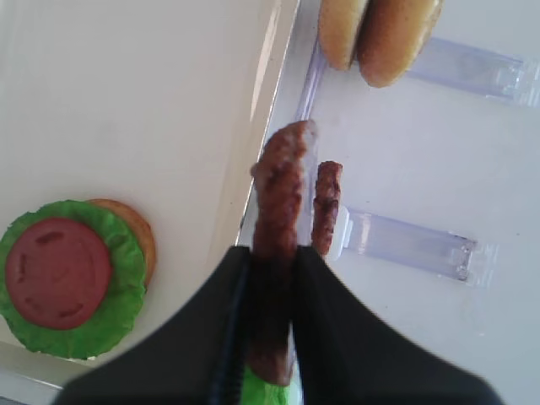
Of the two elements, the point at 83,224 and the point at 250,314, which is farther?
the point at 83,224

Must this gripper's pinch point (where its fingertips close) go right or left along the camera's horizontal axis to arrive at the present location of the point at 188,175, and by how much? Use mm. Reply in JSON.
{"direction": "left", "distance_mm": 68}

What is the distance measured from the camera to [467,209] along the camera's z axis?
0.329 metres

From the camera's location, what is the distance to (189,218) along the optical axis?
337 millimetres

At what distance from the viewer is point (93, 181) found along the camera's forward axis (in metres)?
0.341

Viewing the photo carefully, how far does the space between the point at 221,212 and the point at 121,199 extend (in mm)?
83

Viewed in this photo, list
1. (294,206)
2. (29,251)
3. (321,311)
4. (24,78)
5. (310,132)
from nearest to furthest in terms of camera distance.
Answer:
(321,311) → (294,206) → (310,132) → (29,251) → (24,78)

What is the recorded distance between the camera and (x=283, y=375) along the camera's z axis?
11.7 centimetres

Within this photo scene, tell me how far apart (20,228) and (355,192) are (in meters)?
0.264

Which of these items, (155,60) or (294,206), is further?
(155,60)

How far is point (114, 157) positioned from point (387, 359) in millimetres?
316

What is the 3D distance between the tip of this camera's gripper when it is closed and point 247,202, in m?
0.215

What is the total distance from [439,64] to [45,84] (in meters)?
0.318

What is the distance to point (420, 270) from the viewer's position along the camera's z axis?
1.086ft

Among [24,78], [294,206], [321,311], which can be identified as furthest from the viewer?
[24,78]

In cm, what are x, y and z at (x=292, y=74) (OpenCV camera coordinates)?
(1.6, -9.2, 33.2)

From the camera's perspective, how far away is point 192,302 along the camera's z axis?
8.6cm

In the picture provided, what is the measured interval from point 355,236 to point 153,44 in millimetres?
225

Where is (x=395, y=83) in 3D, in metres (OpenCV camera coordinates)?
(0.098, -0.084, 0.329)

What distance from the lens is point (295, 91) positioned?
33.3 cm

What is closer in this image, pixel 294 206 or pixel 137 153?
pixel 294 206

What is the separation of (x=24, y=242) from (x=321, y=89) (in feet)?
0.848

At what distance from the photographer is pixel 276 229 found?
0.108 meters

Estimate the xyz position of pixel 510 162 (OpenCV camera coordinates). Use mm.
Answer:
(187, -21, 327)

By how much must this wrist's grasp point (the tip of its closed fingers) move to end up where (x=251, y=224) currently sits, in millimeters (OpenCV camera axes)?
(-17, 4, 214)

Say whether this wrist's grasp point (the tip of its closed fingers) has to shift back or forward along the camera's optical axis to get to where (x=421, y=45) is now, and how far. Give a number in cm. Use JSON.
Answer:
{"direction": "forward", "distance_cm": 12.1}

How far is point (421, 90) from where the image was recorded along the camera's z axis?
328 mm
